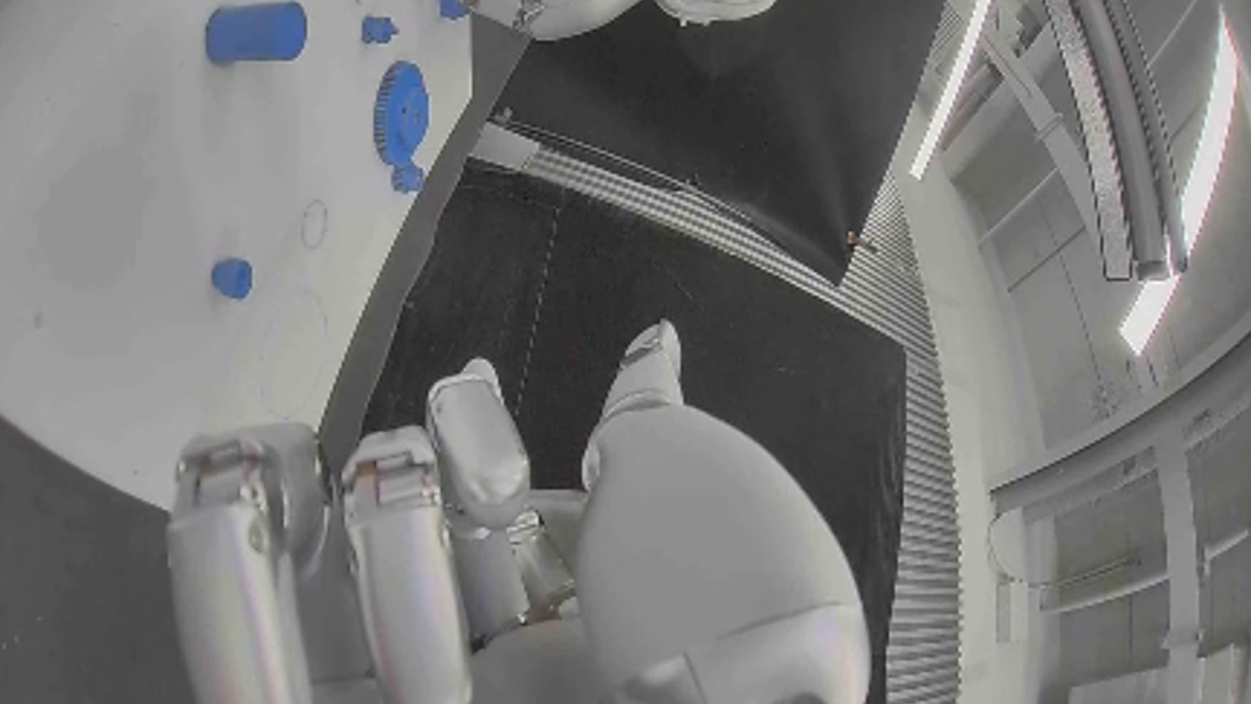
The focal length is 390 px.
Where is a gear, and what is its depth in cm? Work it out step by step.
Location: (401, 114)
Opposite edges: (402, 62), (402, 192)
Apparent size = 192 - 62 = 130 px
Actual size ~ 8.1 cm
Depth = focal length * actual size / apparent size = 390 * 8.1 / 130 = 24.3 cm
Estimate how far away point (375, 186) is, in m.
0.247
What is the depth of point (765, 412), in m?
0.925
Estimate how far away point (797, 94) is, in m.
0.891
